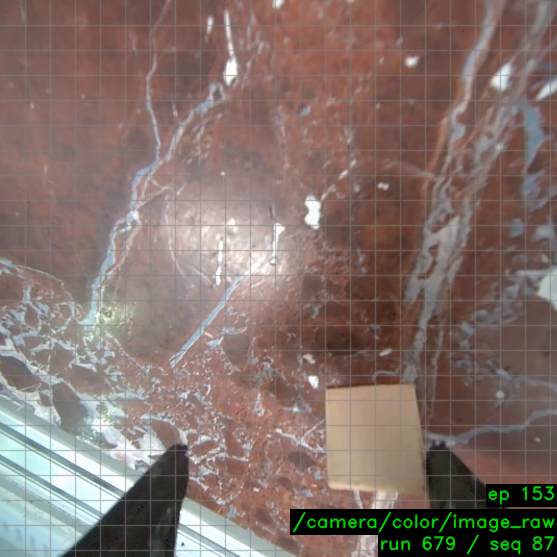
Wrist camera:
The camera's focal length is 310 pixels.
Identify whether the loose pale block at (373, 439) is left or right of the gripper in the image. Right.
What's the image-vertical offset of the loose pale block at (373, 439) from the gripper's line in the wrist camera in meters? 0.005 metres up.
